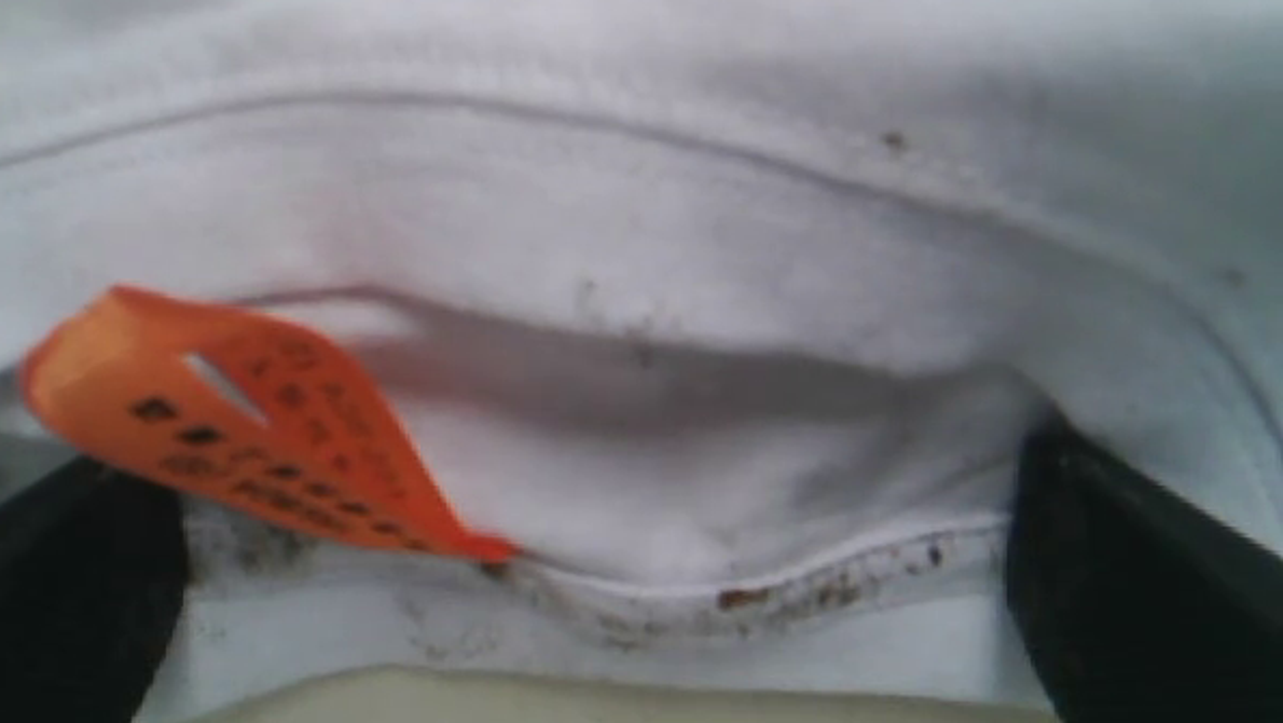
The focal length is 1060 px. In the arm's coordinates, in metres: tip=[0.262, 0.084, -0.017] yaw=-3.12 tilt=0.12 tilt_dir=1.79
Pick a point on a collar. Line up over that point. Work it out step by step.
Collar: at (615, 193)
Spot straight below the gripper: (603, 513)
Offset right in the image ≈ 0.000 m
Offset up in the image ≈ 0.042 m
Image right, in the arm's axes = (cos(yaw), sin(yaw)) = (cos(-3.12), sin(-3.12)) = (-1.000, -0.022)
Image up, in the arm's axes = (-sin(yaw), cos(yaw)) = (0.022, -1.000)
Move = offset right × image right + offset up × image up = 0.000 × (-1.000, -0.022) + 0.042 × (0.022, -1.000) = (0.001, -0.042) m
Target = tip + move = (0.262, 0.084) + (0.001, -0.042) = (0.263, 0.042) m
Length of the move = √(0.001² + (-0.042)²) = 0.042 m
Lined up to begin with (within 0.02 m)? 0.042 ≥ 0.02, so no
